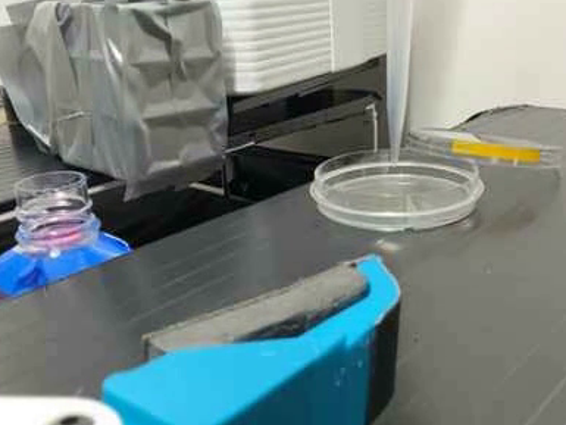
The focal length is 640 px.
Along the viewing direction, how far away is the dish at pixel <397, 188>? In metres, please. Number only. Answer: 0.379
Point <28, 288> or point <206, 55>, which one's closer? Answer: point <28, 288>
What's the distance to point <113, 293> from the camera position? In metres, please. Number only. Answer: 0.278
